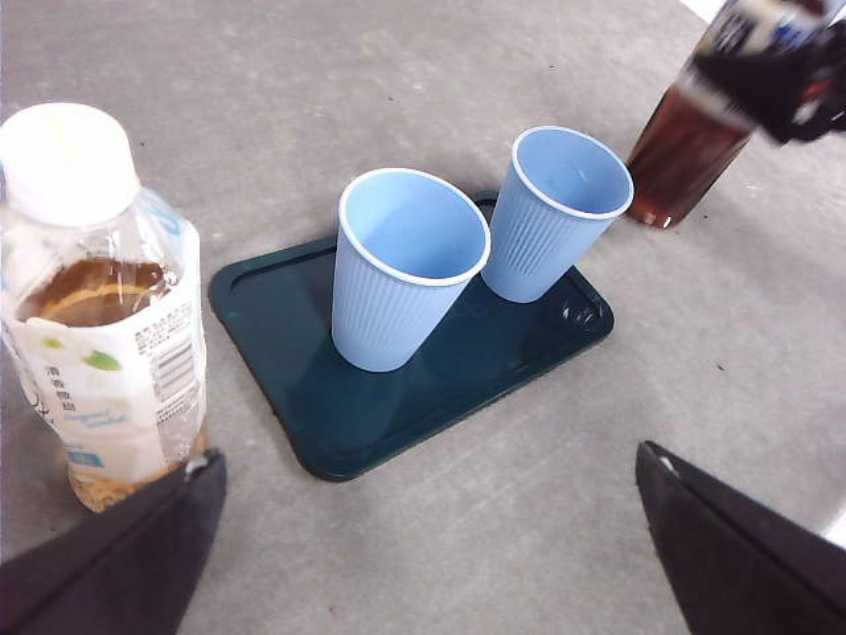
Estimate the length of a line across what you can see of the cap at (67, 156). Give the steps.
Physical span ≈ 3.2 cm
Opposite edges: (59, 104), (78, 225)
Apparent span = √((78 − 59)² + (225 − 104)²) = 122 px
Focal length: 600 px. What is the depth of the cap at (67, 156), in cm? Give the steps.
Depth = focal length × physical span ÷ apparent span = 600 × 3.2 ÷ 122 = 15.7 cm
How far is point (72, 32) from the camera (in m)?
0.495
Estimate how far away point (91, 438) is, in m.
0.221
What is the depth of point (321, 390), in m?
0.366
